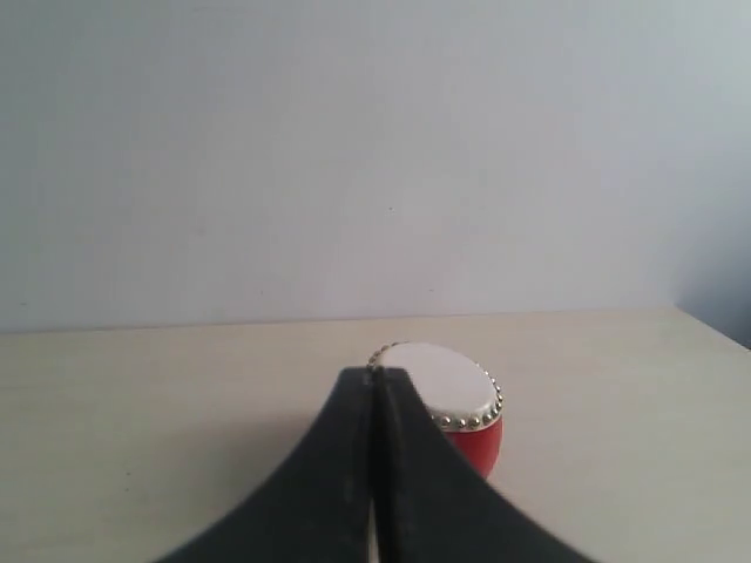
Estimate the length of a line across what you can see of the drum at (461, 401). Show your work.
Real span ≈ 12.1 cm
Edge pixels: (400, 343), (500, 439)
Span in the image = √((500 - 400)² + (439 - 343)²) = 139 px
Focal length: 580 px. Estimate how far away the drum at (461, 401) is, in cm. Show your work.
Distance = focal length · real span / span in the image = 580 · 12.1 / 139 = 50.5 cm
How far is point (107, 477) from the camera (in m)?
0.469
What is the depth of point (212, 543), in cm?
6.0
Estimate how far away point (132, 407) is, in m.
0.552
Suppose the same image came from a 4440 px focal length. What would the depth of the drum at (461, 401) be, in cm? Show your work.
Distance = focal length · real span / span in the image = 4440 · 12.1 / 139 = 386.5 cm
